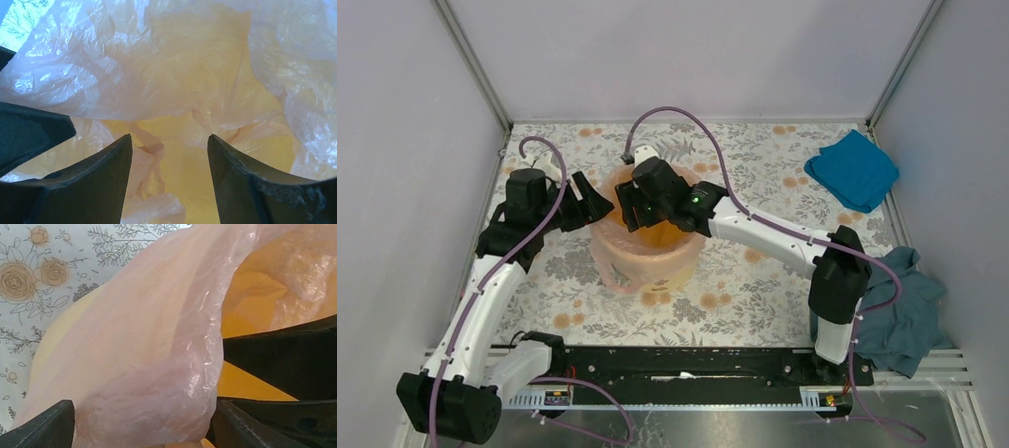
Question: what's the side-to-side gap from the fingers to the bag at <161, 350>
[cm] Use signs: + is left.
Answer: -0.6

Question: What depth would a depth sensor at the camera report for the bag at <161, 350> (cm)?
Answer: 12.5

